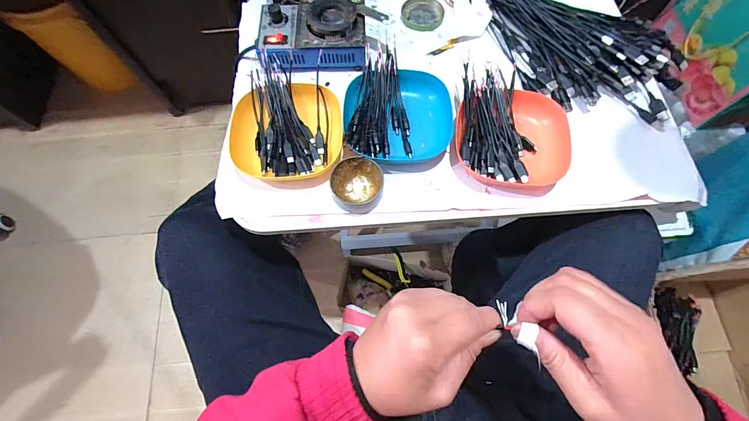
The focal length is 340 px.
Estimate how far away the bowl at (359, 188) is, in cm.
41.6
